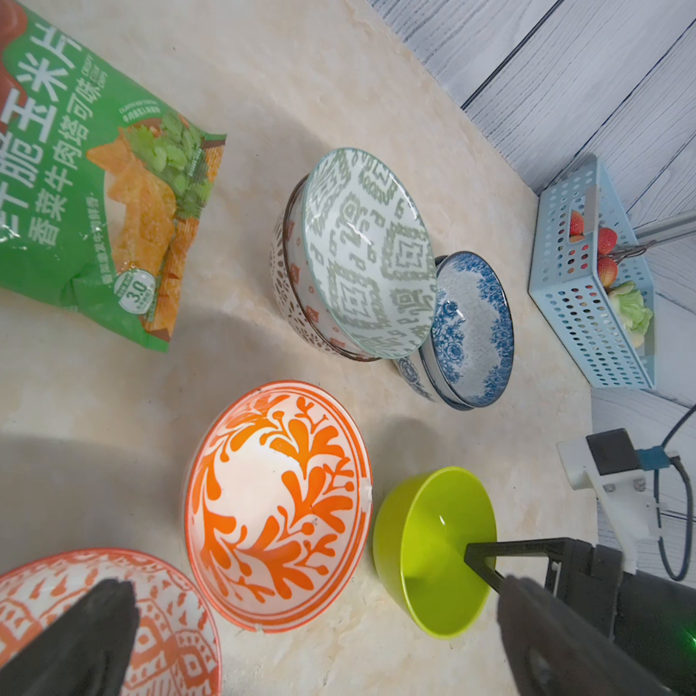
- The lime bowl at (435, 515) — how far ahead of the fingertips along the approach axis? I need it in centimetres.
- 17.2 centimetres in the pointing direction.
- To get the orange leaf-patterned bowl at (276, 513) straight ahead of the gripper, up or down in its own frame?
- Go down.
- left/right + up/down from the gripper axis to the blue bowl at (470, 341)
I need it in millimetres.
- Move 152 millimetres right and 54 millimetres down.
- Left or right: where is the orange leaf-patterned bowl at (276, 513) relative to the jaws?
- I'm going with left.
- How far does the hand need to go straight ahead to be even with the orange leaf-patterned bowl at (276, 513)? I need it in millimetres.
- Something like 111 millimetres.
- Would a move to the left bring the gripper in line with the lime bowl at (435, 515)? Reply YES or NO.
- NO.
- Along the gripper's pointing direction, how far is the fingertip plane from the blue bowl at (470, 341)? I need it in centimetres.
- 25.9 centimetres or so.
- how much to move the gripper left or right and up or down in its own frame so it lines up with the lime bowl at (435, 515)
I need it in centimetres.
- Shift 11.1 centimetres right and 16.3 centimetres down.
